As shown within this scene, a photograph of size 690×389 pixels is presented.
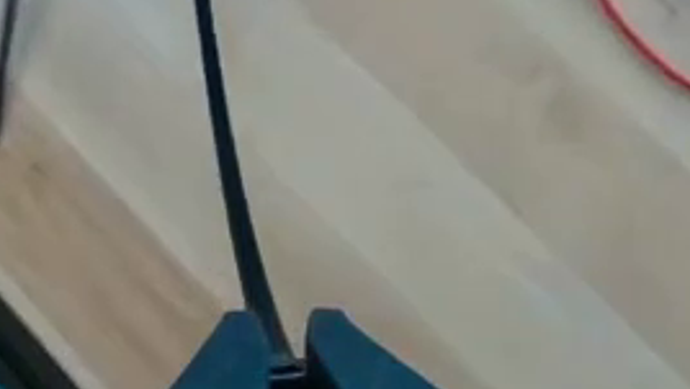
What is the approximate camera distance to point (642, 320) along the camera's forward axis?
27.0 cm

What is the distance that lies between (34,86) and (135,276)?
75 mm

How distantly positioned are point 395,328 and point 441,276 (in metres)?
0.022

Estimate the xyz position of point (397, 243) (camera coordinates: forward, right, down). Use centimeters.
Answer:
(27.3, 1.6, 1.6)

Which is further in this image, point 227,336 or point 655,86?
point 655,86

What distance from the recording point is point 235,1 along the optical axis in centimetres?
28.2

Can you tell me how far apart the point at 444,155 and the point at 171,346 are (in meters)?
0.107

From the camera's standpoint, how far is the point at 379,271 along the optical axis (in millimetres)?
271

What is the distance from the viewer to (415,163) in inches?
10.84

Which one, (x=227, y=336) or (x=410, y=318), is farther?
(x=410, y=318)

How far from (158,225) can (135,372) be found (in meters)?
0.049

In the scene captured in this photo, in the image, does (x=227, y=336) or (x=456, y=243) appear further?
(x=456, y=243)

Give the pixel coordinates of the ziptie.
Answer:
[245, 233]

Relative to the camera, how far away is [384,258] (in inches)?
10.71

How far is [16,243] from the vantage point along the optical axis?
271mm

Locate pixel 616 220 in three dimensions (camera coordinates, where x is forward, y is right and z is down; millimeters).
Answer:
(274, 82, 8)

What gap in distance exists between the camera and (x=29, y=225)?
272 mm

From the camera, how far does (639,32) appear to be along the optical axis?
280 millimetres
